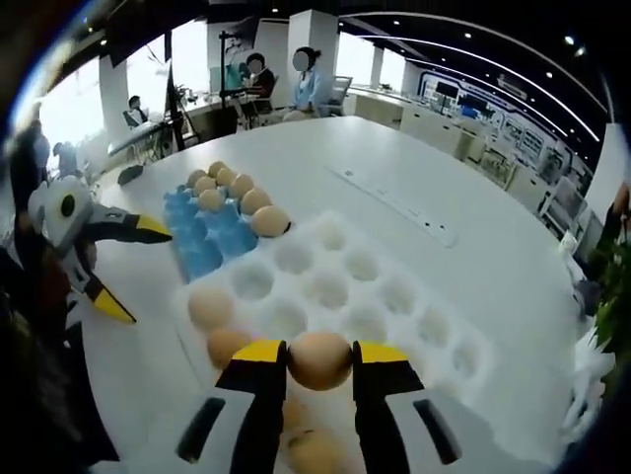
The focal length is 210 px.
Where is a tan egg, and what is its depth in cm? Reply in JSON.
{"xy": [254, 199], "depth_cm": 26.5}
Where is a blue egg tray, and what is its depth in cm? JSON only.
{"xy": [209, 239], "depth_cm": 22.5}
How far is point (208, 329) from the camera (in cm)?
15.1
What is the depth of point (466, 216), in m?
0.371
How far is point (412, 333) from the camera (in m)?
0.170
